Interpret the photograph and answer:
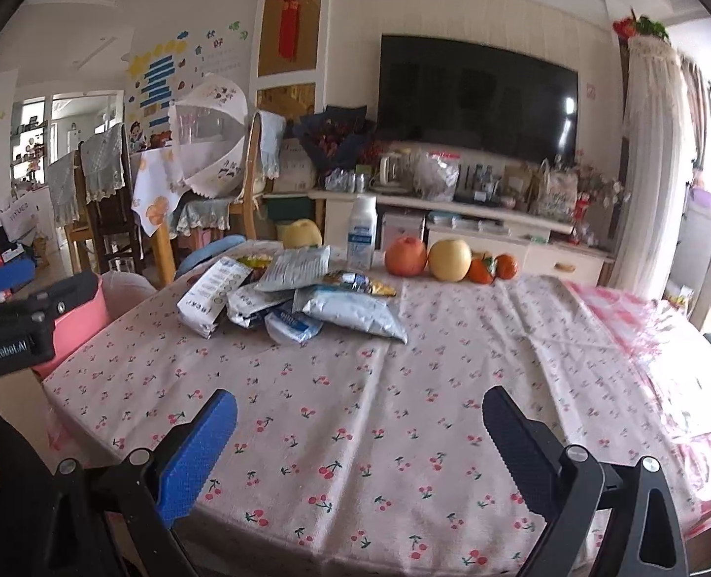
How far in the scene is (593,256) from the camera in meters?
1.350

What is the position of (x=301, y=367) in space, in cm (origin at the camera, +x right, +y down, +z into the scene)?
(-5.8, 8.3, 31.3)

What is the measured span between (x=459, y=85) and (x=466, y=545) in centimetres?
189.4

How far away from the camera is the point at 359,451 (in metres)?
0.217

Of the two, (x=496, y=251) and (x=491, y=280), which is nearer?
(x=491, y=280)

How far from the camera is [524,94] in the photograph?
1298 mm

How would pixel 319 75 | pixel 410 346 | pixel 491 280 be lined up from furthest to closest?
pixel 319 75, pixel 491 280, pixel 410 346

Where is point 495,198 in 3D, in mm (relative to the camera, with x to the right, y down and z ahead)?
(751, -494, 1464)

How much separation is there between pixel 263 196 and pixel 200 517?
1.767m

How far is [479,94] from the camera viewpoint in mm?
1372

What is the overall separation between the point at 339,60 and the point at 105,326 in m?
1.866

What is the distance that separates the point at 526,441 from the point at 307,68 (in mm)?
2083

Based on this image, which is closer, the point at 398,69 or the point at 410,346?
the point at 410,346

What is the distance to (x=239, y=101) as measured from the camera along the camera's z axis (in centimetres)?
125.9

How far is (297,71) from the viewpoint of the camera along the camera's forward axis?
1.547 metres

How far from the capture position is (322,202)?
1.606 metres

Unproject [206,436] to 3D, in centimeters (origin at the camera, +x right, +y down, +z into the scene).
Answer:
(-4.7, 4.5, 7.8)

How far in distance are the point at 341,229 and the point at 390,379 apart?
1388 millimetres

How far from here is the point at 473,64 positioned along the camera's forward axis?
1294 mm

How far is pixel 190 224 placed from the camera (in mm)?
1541

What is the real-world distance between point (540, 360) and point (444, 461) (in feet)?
0.660

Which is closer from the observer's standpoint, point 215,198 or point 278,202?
point 215,198

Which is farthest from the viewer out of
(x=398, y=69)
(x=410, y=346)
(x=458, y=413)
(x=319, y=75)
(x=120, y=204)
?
(x=319, y=75)
